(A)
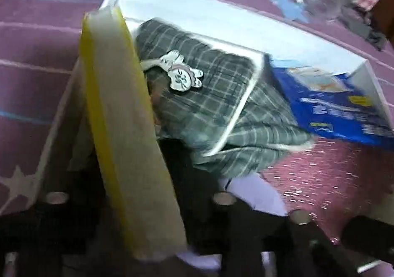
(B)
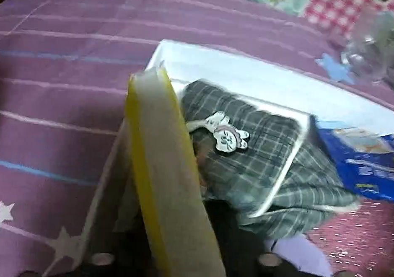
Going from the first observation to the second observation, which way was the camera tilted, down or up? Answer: Up.
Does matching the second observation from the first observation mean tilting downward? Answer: No.
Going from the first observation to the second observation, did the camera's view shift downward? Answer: No.
